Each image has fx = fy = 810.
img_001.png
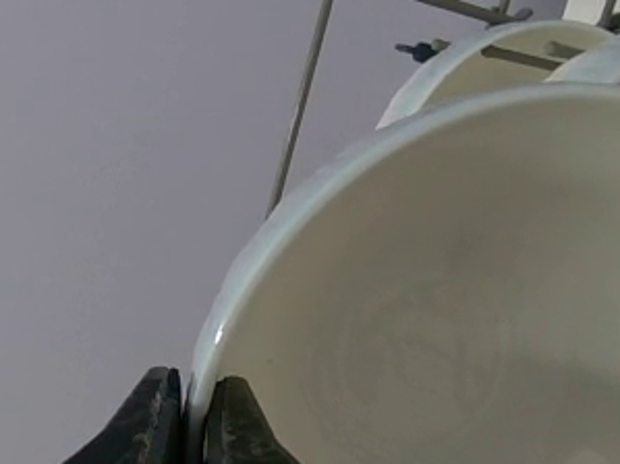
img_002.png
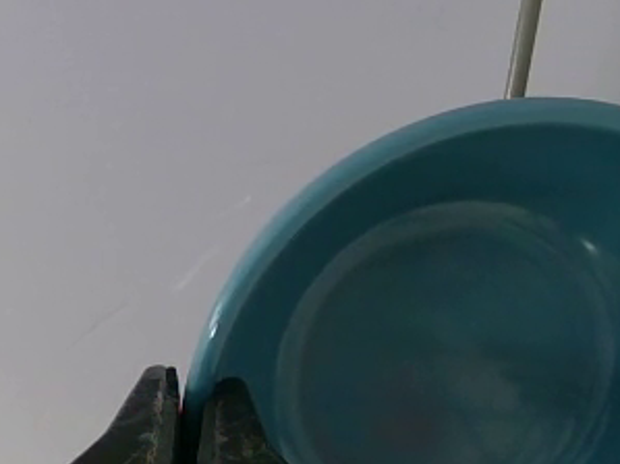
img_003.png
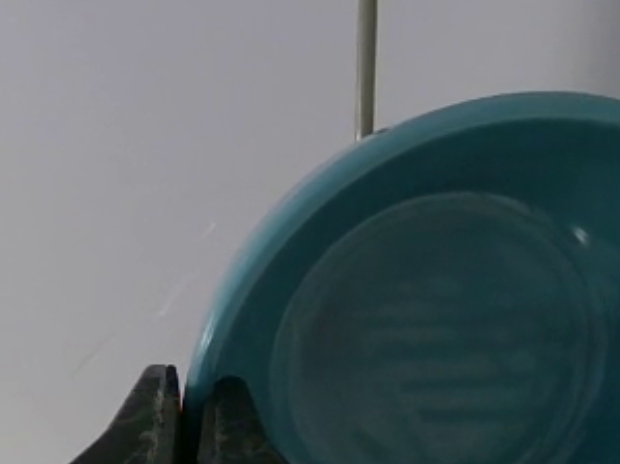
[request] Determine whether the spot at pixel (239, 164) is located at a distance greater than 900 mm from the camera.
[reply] no
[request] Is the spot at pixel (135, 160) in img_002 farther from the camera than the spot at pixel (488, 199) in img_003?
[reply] yes
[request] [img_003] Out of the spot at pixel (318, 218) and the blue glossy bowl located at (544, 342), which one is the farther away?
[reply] blue glossy bowl located at (544, 342)
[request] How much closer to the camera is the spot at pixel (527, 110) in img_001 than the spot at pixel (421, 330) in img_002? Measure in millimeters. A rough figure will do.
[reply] 46
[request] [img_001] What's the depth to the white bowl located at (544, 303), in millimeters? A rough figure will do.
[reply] 163
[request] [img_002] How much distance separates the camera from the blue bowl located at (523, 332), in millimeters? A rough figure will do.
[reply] 180
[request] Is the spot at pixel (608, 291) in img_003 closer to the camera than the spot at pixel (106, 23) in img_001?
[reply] yes
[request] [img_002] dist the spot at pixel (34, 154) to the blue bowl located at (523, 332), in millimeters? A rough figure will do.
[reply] 229
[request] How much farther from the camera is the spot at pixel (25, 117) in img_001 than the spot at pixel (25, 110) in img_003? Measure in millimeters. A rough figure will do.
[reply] 94
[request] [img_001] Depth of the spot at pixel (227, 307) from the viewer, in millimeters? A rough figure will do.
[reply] 123
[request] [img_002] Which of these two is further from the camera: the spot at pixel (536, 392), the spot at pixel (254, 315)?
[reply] spot at pixel (536, 392)
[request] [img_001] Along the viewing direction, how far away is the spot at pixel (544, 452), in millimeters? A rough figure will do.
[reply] 171
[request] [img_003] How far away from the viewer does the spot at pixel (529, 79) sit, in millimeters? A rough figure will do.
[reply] 386
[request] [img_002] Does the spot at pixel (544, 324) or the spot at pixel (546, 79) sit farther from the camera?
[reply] spot at pixel (546, 79)
